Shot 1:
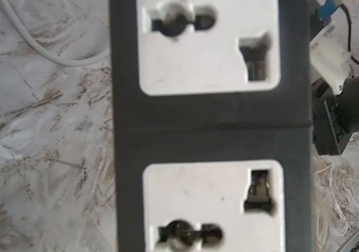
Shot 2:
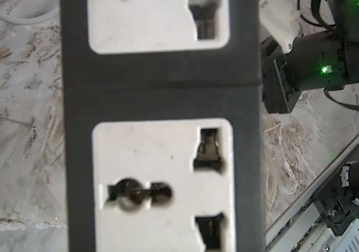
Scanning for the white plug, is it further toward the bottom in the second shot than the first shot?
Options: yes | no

no

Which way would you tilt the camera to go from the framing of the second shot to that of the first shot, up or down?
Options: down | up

up

